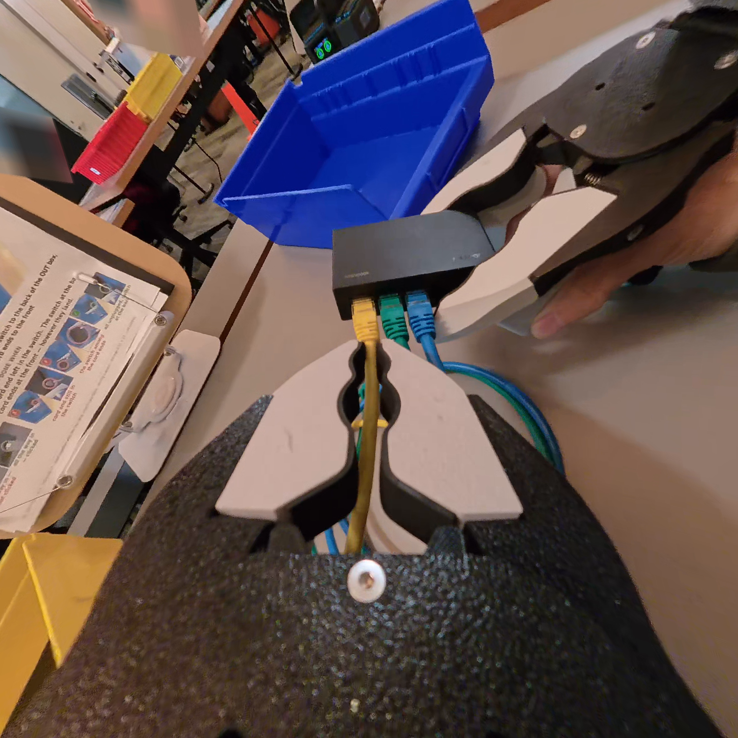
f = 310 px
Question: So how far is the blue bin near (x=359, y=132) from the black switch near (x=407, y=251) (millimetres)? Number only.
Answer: 407

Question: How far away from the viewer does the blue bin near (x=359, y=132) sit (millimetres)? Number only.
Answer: 451

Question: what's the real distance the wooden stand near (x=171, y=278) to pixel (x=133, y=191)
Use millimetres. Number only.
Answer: 1551

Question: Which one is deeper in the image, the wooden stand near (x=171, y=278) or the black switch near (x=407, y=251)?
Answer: wooden stand

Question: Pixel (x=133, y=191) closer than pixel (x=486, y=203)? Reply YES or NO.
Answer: NO.

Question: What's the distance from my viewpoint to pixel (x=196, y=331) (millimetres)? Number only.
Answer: 535

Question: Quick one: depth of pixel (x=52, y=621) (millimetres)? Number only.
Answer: 242

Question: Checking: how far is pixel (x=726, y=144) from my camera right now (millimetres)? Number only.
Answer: 106

